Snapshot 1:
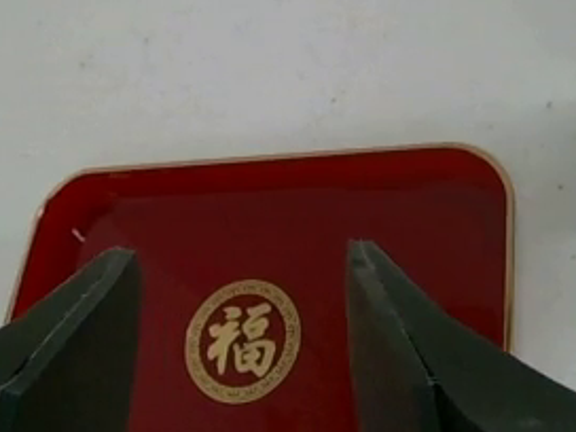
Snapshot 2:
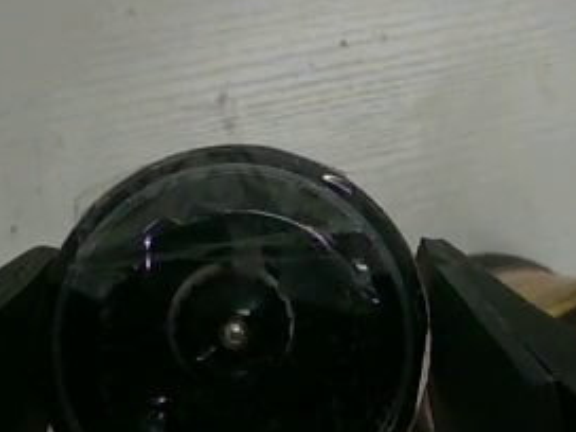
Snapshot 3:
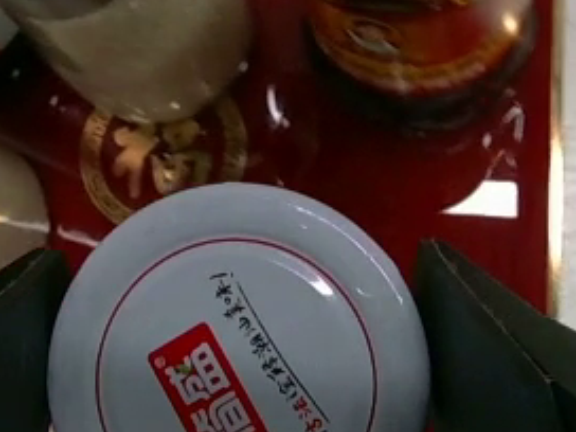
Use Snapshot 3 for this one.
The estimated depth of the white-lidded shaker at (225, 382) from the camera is 13.3 cm.
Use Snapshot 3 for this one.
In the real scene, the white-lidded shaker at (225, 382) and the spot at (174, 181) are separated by 13.6 cm, point to point.
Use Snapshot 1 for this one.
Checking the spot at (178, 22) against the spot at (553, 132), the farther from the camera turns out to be the spot at (178, 22).
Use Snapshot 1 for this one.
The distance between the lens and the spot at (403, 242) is 35.9 cm.
